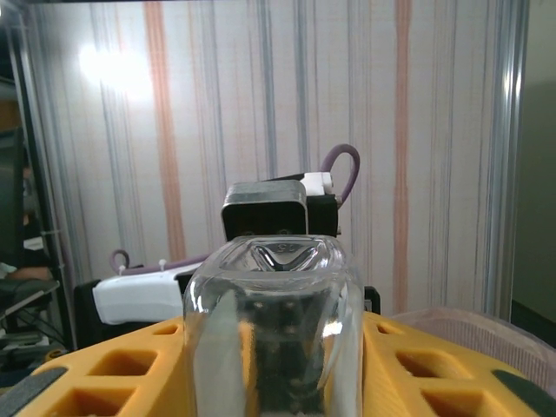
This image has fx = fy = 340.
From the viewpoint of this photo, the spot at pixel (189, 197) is 0.76 metres away.
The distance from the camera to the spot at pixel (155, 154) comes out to 0.74 metres.
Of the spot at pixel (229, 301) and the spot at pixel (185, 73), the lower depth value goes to the spot at pixel (229, 301).
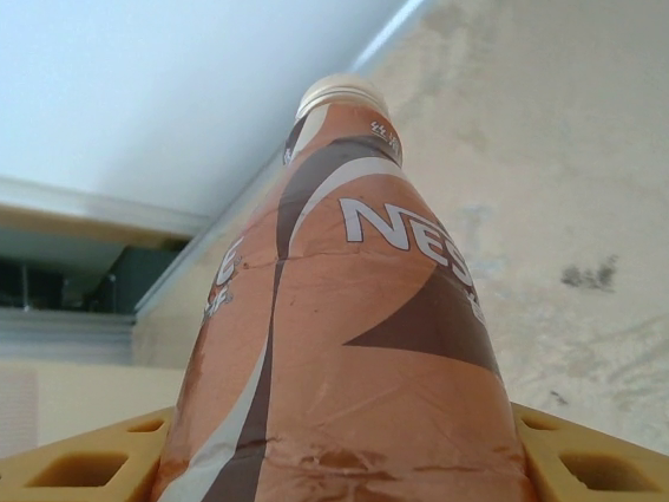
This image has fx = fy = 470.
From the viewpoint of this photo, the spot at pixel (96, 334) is 0.88 metres away.
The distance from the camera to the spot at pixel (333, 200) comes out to 0.09 metres.
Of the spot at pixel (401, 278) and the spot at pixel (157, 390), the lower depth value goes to the spot at pixel (401, 278).
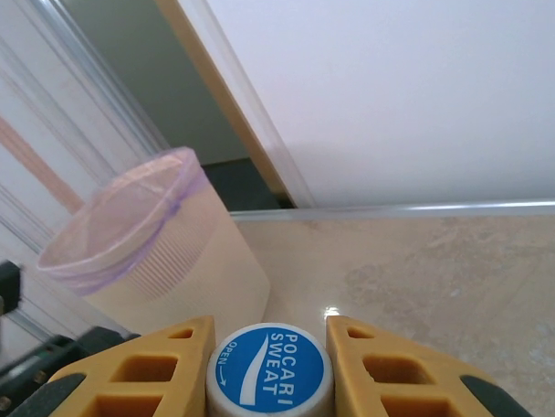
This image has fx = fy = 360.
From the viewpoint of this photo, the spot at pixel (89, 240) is 0.62 metres away.
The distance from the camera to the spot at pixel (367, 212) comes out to 0.74 metres.
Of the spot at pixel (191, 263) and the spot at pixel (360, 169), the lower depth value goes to the spot at pixel (191, 263).
